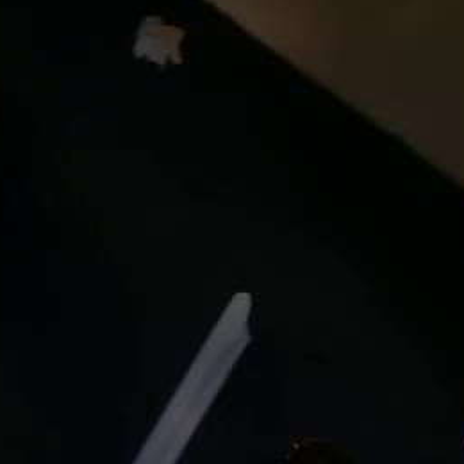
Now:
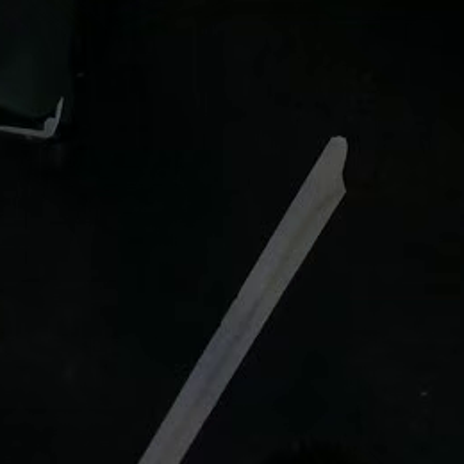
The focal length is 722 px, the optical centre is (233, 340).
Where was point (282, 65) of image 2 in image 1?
[194, 236]
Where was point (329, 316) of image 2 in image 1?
[240, 445]
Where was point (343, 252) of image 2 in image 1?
[251, 390]
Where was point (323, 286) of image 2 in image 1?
[234, 419]
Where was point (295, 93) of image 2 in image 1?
[205, 259]
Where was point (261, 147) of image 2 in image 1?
[176, 304]
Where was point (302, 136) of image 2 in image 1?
[212, 294]
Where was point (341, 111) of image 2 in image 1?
[246, 273]
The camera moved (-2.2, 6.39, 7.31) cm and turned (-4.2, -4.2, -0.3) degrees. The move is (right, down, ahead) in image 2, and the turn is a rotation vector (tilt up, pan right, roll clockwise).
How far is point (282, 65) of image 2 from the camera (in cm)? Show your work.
Match in image 1: (194, 236)
Lens distortion: small
With the camera's turn undone = (194, 236) rotated by (4.2, 4.2, 0.3) degrees = (248, 181)
Disparity in y = 181 - 65 = 116 px
Pixels from centre = 181 - 340 = -159 px
Depth = (focal length * move down - pixels from centre * move ahead) / disparity = (722 * 6.39 - (-159) * 7.31) / 116 = (4613.58 - (-1162.29)) / 116 = 5775.87 / 116 = 49.8 cm
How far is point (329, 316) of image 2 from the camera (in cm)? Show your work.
Match in image 1: (240, 445)
Lens distortion: small
With the camera's turn undone = (240, 445) rotated by (4.2, 4.2, 0.3) degrees = (292, 392)
Disparity in y = 392 - 316 = 76 px
Pixels from centre = 392 - 340 = 52 px
Depth = (focal length * move down - pixels from centre * move ahead) / disparity = (722 * 6.39 - 52 * 7.31) / 76 = (4613.58 - 380.12) / 76 = 4233.46 / 76 = 55.7 cm
